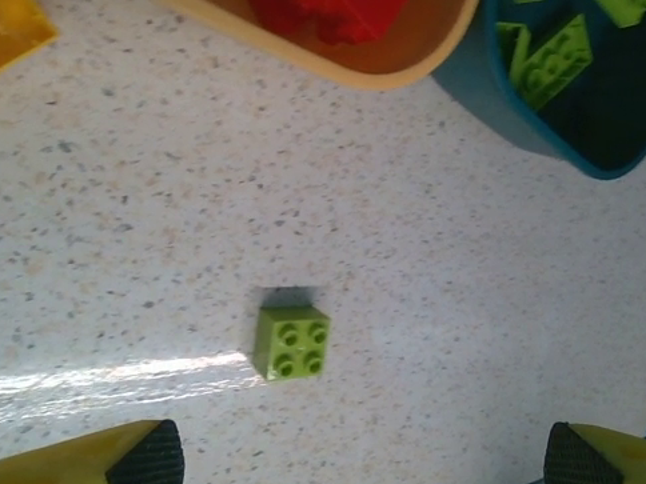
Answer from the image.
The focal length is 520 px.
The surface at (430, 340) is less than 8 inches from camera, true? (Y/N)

N

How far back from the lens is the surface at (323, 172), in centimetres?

26.2 centimetres

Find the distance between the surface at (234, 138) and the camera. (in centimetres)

23.6 centimetres

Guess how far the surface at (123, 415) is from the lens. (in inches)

9.5 inches

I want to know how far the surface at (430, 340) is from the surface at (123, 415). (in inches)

7.3 inches

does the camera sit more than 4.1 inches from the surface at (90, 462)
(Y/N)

N

